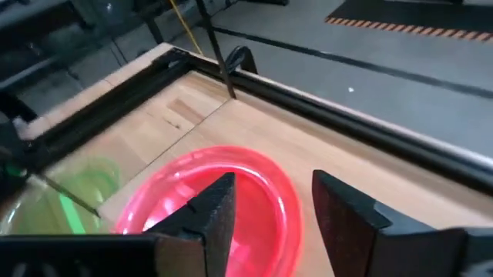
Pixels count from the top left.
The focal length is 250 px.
Prompt: How far do I shift left or right to line up with the green plate @ column 58, row 195? [centimetres] Answer in JSON. Use signs: + is right.
Response: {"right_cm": -27.2}

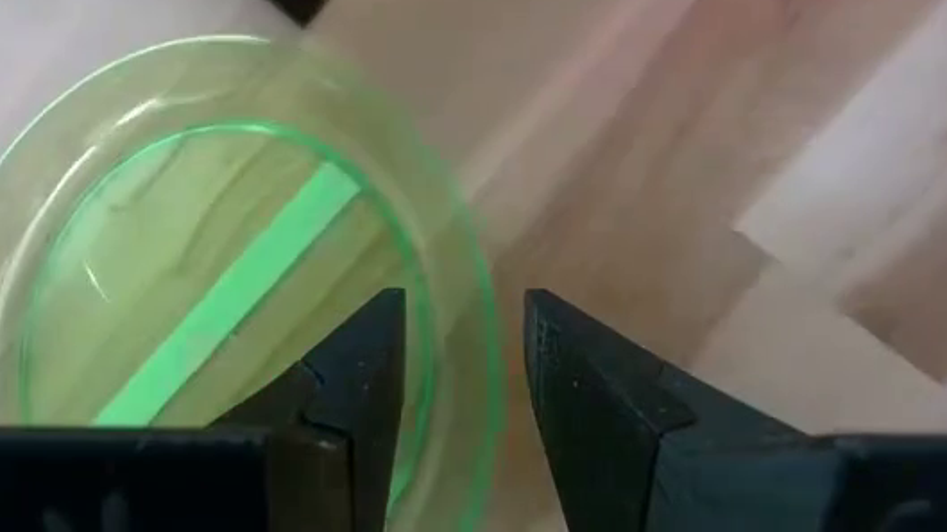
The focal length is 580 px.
Prompt: How far do I shift left or right to line up with the neon green plate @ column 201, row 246? [centimetres] Answer in JSON. Count right as positive.
Response: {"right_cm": -7.2}

